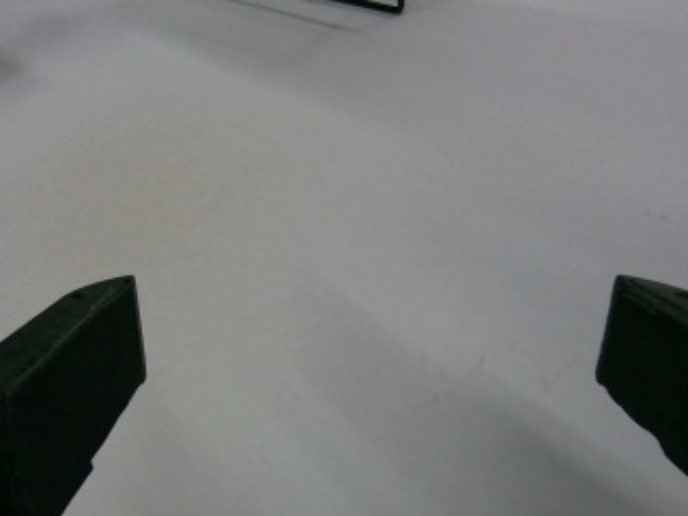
what is distance of the spot at pixel x=16, y=125 to the camera
Roughly is fine.
296 mm

Of the spot at pixel x=256, y=360 and the spot at pixel x=115, y=158, which has the smaller depth?
The spot at pixel x=256, y=360

At what distance from the camera does the spot at pixel x=175, y=104 appear? Roughly is fine.
271 mm

